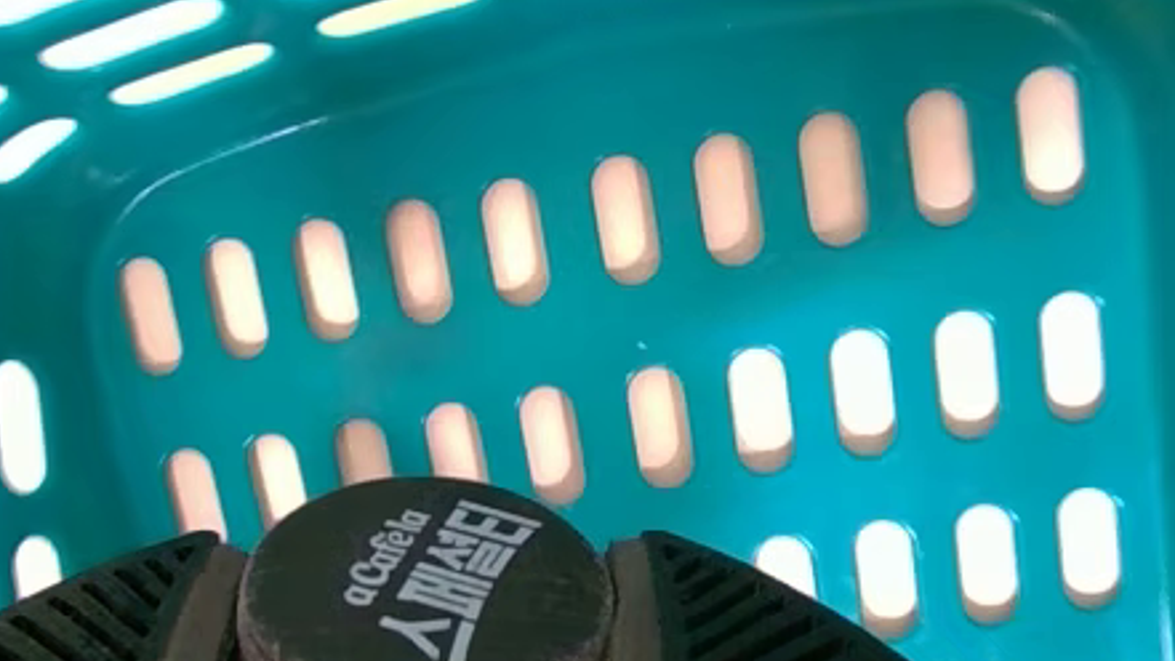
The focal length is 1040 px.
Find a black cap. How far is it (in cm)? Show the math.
Position in the image: (424, 619)
Opposite edges: (241, 659), (600, 659)
Apparent size = 600 - 241 = 359 px
Actual size: about 3.6 cm
Depth = focal length * actual size / apparent size = 1040 * 3.6 / 359 = 10.4 cm
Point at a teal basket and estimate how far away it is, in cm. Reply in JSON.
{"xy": [856, 219], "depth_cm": 18.1}
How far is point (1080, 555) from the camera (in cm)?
18.7
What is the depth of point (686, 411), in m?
0.191
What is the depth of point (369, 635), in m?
0.103
